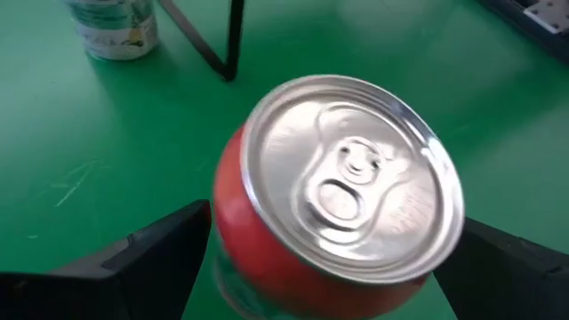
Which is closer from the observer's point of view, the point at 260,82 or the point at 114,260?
the point at 114,260

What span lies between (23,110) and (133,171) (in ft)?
0.276

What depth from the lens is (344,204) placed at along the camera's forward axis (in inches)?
2.85

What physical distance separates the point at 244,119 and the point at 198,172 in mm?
55

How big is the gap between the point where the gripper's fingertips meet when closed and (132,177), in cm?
12.8

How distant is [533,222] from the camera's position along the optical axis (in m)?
0.231

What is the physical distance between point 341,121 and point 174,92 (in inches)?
6.75

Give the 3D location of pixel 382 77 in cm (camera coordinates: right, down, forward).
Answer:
(9.3, -8.3, 27.9)

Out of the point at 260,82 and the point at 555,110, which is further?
the point at 555,110

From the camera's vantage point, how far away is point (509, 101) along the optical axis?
0.307 meters

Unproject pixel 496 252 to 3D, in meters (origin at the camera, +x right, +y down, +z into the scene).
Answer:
(0.052, 0.022, 0.070)

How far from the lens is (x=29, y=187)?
16.4cm

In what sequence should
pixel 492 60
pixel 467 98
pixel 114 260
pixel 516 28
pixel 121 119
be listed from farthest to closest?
pixel 516 28 > pixel 492 60 > pixel 467 98 > pixel 121 119 > pixel 114 260

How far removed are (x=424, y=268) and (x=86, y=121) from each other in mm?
214

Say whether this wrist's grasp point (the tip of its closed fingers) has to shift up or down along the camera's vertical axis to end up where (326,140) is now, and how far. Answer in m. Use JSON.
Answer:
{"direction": "up", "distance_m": 0.025}

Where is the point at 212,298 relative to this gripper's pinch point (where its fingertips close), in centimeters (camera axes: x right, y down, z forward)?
(-5.1, 5.5, 4.7)

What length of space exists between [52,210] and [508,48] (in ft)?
1.623

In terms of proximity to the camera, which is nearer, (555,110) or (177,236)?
(177,236)

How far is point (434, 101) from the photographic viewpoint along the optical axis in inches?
10.98

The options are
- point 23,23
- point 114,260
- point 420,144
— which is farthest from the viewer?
point 23,23

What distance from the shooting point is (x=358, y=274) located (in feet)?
0.210

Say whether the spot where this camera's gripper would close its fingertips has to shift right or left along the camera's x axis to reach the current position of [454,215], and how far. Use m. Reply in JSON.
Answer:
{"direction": "right", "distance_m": 0.035}

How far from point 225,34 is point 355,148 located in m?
0.226

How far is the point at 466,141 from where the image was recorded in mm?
260

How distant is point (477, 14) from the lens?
1.301 ft

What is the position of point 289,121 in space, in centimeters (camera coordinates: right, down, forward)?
(0.1, -1.2, 8.3)

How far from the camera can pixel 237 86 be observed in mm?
234
